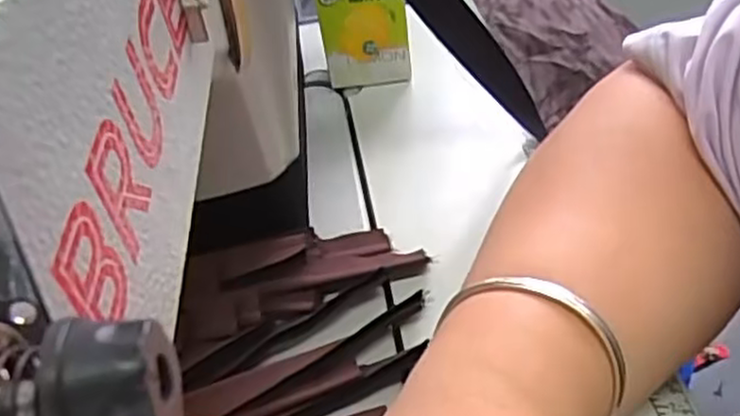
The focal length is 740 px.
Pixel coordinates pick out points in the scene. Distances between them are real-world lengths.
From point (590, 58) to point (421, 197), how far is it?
46.3cm

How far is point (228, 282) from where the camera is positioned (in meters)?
0.338

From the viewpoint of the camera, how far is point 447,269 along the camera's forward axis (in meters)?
0.341

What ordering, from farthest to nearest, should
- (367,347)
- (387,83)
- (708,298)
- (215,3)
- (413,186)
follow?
(387,83), (413,186), (367,347), (708,298), (215,3)

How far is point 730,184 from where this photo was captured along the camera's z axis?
27.9cm

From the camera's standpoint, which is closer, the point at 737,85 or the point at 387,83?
the point at 737,85

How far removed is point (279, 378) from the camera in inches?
12.14

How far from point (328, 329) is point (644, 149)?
0.154 m

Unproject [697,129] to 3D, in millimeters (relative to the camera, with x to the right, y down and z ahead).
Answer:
(129, -31, 284)

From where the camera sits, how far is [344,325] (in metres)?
0.328

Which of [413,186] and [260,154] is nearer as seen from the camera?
[260,154]

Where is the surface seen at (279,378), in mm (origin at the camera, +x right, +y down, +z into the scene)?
(-38, 71, 308)

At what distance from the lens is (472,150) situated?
1.377 ft

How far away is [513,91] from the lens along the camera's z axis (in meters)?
0.386

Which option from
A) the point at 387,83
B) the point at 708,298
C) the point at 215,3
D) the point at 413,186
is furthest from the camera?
the point at 387,83

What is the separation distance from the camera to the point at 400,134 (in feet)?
1.426

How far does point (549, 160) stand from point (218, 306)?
0.158 metres

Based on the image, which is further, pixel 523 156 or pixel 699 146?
pixel 523 156

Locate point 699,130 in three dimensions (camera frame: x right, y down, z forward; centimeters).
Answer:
(12.9, -3.1, 28.3)

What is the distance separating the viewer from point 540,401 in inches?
8.39

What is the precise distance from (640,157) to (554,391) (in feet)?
0.380

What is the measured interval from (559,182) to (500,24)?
539 millimetres

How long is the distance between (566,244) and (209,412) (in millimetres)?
155
